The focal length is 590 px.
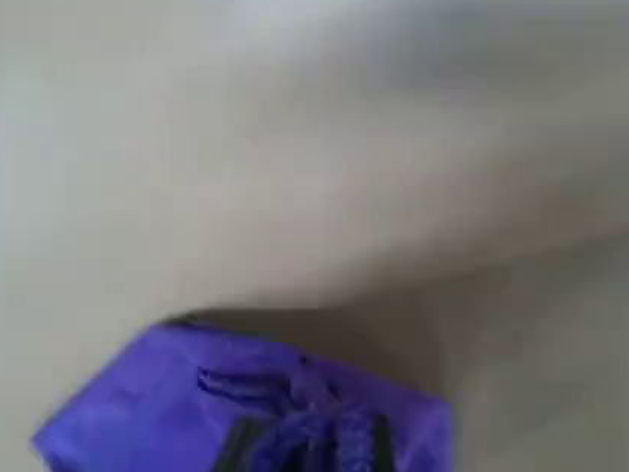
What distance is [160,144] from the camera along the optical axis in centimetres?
21.8

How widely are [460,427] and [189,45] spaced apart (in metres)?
0.177

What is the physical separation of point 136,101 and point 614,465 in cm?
22.9

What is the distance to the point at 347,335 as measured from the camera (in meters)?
0.228

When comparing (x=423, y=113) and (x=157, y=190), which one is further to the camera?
(x=157, y=190)

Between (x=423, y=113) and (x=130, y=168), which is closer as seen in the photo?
(x=423, y=113)

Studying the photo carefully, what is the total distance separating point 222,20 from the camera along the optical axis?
0.195 m

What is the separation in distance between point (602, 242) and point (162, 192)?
0.159m

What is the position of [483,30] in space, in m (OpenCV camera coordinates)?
(0.051, -0.062, 0.176)

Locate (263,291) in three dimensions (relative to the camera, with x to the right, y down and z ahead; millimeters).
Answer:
(-20, 22, 230)

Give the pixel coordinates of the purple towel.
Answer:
(141, 416)

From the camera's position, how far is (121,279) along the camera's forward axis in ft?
0.805

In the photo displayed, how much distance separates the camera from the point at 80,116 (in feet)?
0.727

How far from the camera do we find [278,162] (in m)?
0.209

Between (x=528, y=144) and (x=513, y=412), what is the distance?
10.6 cm

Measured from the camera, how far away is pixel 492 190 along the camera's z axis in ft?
0.633

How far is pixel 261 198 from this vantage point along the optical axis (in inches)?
8.48
